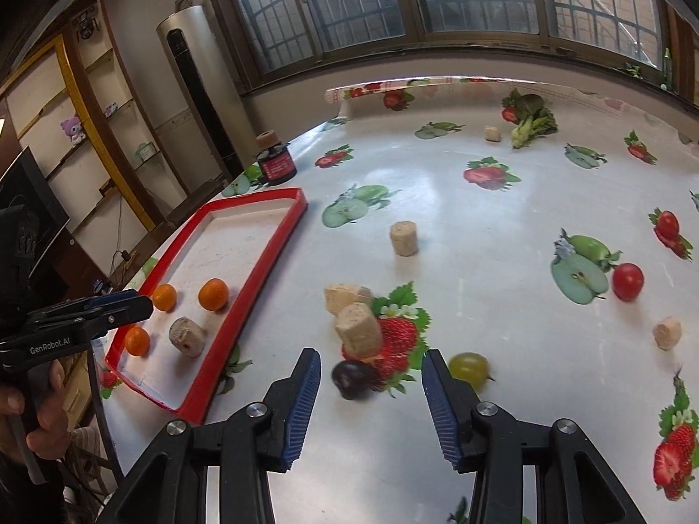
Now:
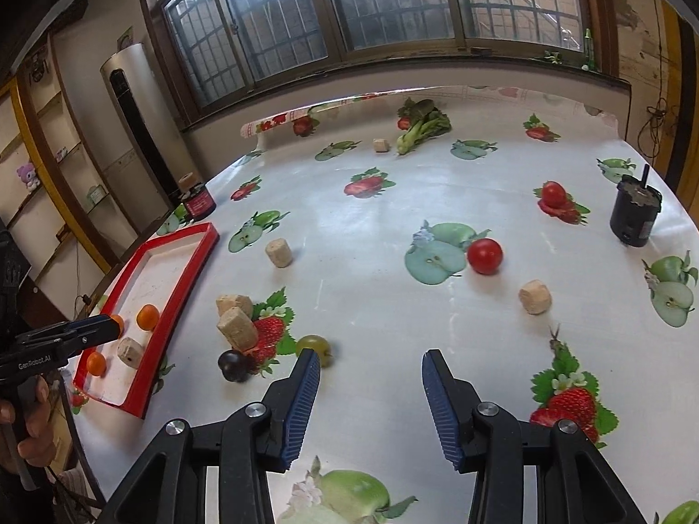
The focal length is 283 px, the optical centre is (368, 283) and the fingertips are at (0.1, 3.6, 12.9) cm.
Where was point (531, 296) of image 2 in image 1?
[669, 332]
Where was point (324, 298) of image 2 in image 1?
[467, 303]
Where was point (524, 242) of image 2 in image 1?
[649, 270]
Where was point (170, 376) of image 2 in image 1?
[245, 376]
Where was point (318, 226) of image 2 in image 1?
[443, 213]
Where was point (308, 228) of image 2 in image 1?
[431, 213]
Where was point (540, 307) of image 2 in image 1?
[672, 344]
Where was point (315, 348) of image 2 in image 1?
[475, 370]
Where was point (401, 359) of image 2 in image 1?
[558, 387]
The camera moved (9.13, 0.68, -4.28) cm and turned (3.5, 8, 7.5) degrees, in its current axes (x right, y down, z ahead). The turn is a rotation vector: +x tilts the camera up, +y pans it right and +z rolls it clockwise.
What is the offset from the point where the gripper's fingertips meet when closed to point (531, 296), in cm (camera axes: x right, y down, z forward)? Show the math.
Same point in image 1: (669, 332)
Lens distortion: too large to triangulate
Estimated depth ≈ 19.0 cm
Right of the camera ≈ 12.4 cm
Down from the camera ≈ 1.0 cm
From the fingertips = (right, down, depth) − fingertips = (12.4, 1.0, 19.0) − (0.1, 3.6, 12.9) = (12.3, -2.6, 6.1) cm
Between the fingers? no
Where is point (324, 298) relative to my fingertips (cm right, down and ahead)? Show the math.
Same point in image 1: (467, 303)
Lens distortion: small
With the camera's turn undone = (467, 303) rotated by (-3.5, -8, -7.5) degrees = (428, 309)
Parallax in x = 428 − 324 = 104 px
Pixels from centre = 428 − 368 = 60 px
Depth = (focal length × move right − pixels from centre × move ahead) ÷ parallax = (283 × 9.13 − 60 × (-4.28)) ÷ 104 = (2583.79 − (-256.8)) ÷ 104 = 2840.59 ÷ 104 = 27.3 cm
Right of the camera ≈ -4.4 cm
Down from the camera ≈ 1.5 cm
From the fingertips = (right, down, depth) − fingertips = (-4.4, 1.5, 27.3) − (0.1, 3.6, 12.9) = (-4.5, -2.1, 14.4) cm
Between the fingers? no
